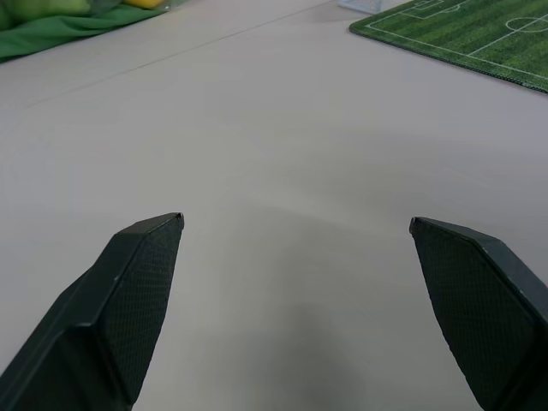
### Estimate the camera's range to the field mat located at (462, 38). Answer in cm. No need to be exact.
From the viewpoint of this photo, the field mat located at (462, 38) is 28 centimetres away.

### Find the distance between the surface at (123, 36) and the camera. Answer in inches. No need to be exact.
The surface at (123, 36) lies at roughly 16 inches from the camera.

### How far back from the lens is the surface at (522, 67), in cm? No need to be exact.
The depth of the surface at (522, 67) is 23 centimetres.

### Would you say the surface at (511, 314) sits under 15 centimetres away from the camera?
Yes

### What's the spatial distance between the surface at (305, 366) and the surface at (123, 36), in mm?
Taking depth into account, the surface at (305, 366) and the surface at (123, 36) are 428 millimetres apart.

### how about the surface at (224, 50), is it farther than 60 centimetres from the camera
No

